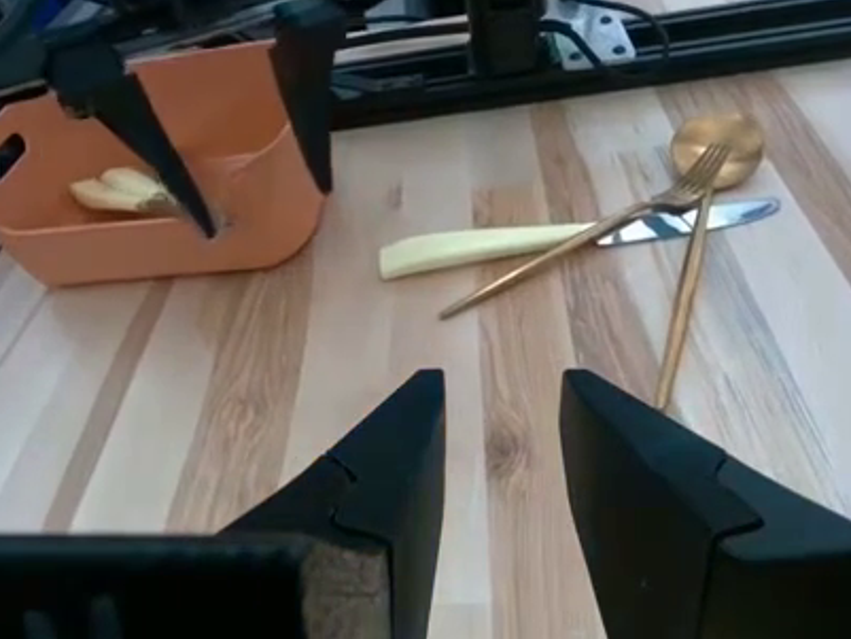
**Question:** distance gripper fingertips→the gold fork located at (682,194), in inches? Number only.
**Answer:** 12.2

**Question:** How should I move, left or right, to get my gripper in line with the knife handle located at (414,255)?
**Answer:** left

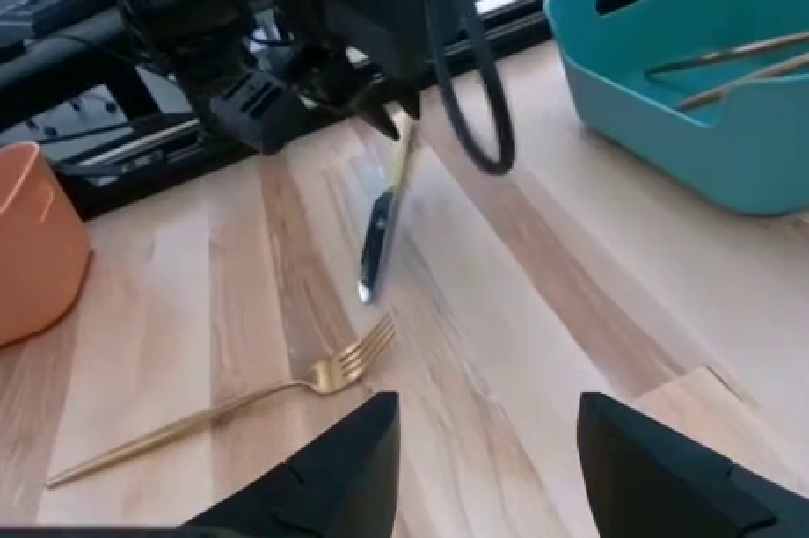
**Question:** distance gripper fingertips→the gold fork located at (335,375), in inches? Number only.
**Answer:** 7.2

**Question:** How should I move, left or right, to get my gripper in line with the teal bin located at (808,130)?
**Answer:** right

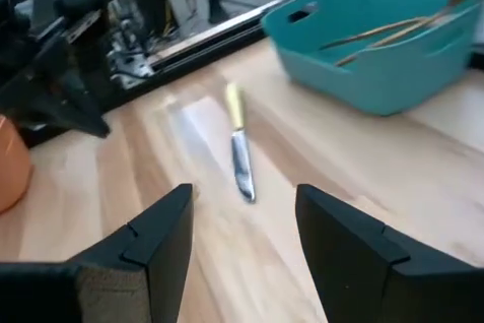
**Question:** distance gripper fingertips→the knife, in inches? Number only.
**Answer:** 10.1

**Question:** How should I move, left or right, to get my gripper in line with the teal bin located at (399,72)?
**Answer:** right

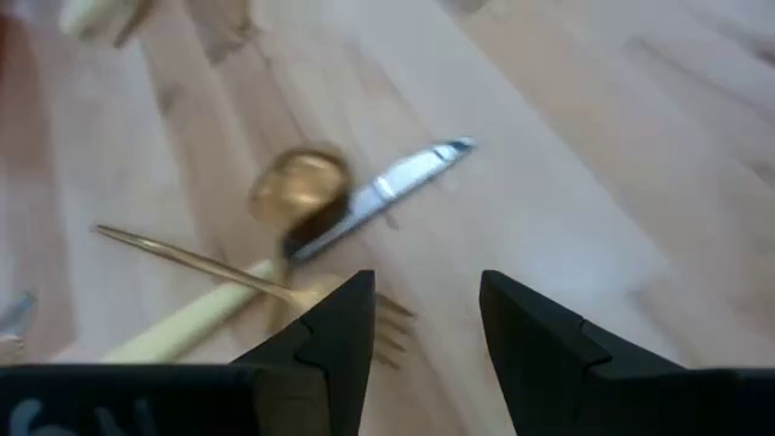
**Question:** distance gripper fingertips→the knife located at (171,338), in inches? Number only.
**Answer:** 6.0

